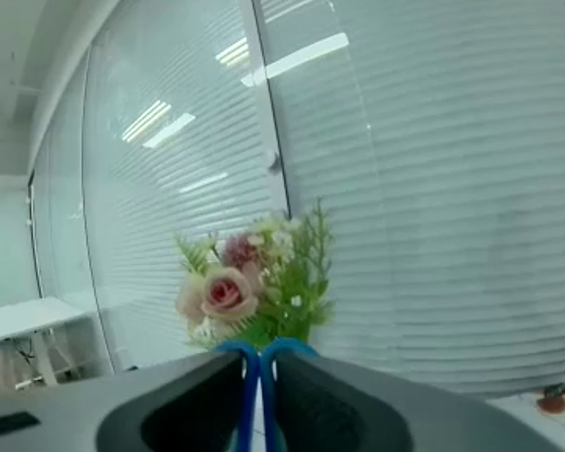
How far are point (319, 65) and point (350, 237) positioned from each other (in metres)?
0.33

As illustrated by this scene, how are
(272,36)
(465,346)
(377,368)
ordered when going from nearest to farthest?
(465,346) < (377,368) < (272,36)

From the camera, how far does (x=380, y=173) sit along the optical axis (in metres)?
0.37

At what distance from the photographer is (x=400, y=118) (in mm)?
347

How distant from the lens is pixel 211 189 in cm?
55.1

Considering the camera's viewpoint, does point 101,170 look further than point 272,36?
Yes

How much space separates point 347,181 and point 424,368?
0.35 metres

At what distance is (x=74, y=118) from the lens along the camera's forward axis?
1.08 metres

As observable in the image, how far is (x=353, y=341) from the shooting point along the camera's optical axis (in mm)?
397

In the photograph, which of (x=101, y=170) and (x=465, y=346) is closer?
(x=465, y=346)

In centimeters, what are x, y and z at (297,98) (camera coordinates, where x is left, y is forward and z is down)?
(-3.2, 42.9, -24.8)

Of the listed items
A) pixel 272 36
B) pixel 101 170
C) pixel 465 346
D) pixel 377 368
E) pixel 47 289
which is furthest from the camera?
pixel 47 289

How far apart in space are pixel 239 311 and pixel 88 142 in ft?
4.33

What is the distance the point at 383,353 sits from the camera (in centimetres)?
37.1

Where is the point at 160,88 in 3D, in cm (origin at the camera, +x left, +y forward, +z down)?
(37.9, 63.7, -44.3)

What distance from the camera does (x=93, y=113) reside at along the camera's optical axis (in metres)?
0.92

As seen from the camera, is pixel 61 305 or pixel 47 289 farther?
pixel 47 289

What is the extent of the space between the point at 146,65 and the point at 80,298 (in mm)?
1350

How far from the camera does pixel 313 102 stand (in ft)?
1.36

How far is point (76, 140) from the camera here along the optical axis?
3.440ft

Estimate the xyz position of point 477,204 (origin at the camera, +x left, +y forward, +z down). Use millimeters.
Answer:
(-291, 301, -33)

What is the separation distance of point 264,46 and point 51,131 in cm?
229.4

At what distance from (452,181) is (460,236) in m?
0.08
